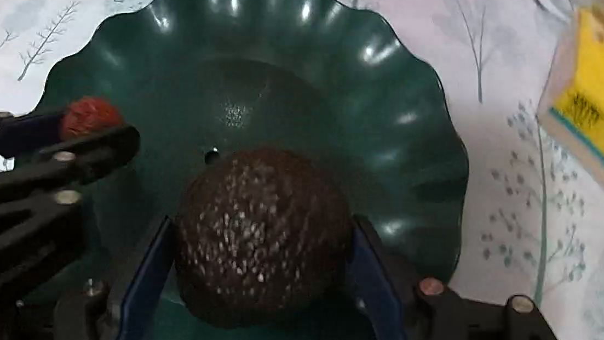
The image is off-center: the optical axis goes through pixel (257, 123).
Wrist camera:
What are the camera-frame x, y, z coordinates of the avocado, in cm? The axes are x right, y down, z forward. (0.1, 2.6, 9.4)
